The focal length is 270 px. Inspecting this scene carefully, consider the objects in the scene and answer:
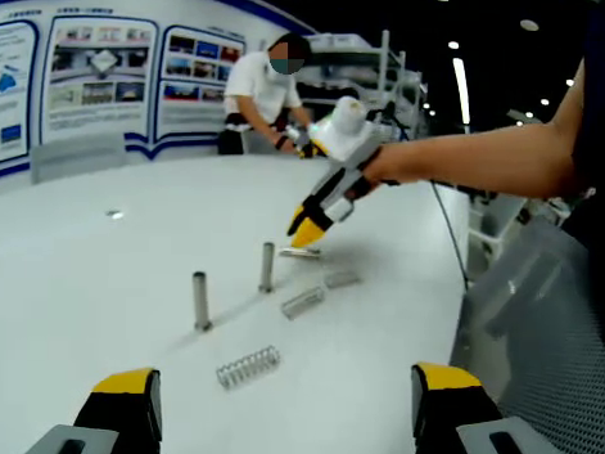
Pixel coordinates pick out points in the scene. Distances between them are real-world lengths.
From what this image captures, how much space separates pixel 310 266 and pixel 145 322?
0.225 metres

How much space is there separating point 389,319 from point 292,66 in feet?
4.698

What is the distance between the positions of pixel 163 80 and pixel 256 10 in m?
1.369

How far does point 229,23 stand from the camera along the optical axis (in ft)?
6.876

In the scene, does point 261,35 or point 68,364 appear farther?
point 261,35

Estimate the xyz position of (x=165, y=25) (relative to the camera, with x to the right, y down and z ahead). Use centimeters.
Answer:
(-109.9, -173.8, 161.0)

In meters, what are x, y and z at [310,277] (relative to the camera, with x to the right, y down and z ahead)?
(0.010, 0.064, 0.346)

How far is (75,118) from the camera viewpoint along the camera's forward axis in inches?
53.15

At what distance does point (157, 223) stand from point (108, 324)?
0.270 meters

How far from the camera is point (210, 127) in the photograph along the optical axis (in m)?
2.421

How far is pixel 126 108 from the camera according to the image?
1682 millimetres

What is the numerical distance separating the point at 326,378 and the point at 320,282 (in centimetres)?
15.0

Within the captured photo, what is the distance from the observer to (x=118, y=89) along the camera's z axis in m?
1.559

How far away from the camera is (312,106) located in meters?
2.604

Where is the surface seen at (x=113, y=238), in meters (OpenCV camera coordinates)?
(-0.298, 0.014, 0.357)

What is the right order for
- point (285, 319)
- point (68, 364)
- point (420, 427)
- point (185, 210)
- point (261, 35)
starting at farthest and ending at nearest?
1. point (261, 35)
2. point (185, 210)
3. point (285, 319)
4. point (68, 364)
5. point (420, 427)

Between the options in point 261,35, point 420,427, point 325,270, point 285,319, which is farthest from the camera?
point 261,35

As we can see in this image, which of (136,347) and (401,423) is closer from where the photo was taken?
(401,423)

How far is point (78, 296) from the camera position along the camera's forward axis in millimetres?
219

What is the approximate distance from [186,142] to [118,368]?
247.2 centimetres

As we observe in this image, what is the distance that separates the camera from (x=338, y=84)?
2534mm

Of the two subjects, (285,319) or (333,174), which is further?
(333,174)

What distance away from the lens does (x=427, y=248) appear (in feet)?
1.640
